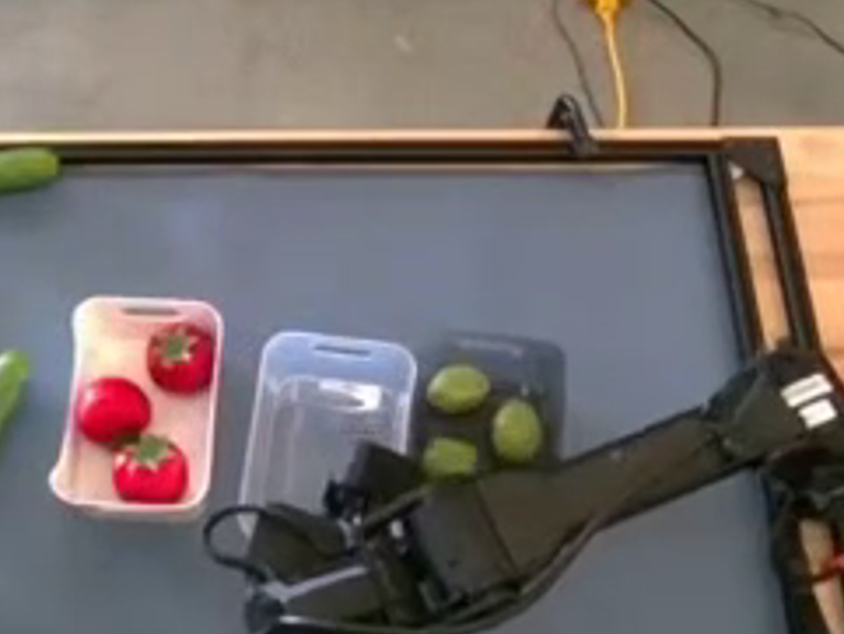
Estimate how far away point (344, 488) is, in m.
0.774
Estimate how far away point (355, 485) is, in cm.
77.0
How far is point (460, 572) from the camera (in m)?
0.597
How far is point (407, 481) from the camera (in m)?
0.786
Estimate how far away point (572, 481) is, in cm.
61.4
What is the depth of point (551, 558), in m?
0.590
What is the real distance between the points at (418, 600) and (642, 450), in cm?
15.0
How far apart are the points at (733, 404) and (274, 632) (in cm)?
29.2
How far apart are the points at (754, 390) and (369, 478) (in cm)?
26.0
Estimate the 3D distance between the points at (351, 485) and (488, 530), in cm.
18.8
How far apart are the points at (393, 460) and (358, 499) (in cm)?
3.6
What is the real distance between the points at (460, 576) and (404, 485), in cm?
18.9
